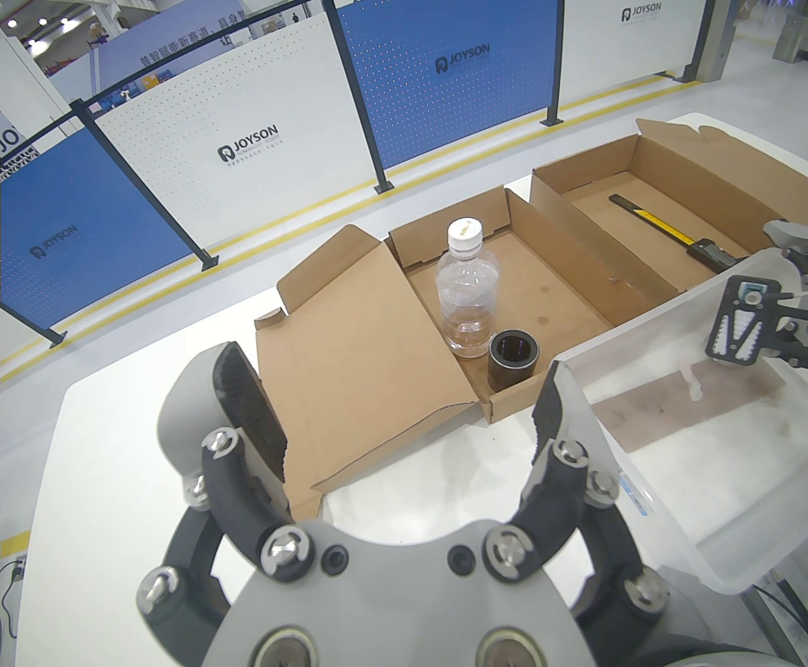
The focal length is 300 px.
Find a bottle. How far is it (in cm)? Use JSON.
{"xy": [467, 297], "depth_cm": 30.7}
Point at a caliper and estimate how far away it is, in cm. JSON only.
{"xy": [670, 232], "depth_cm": 43.0}
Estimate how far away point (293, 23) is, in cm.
151.5
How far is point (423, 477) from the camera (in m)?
0.33
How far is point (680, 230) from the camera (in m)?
0.44
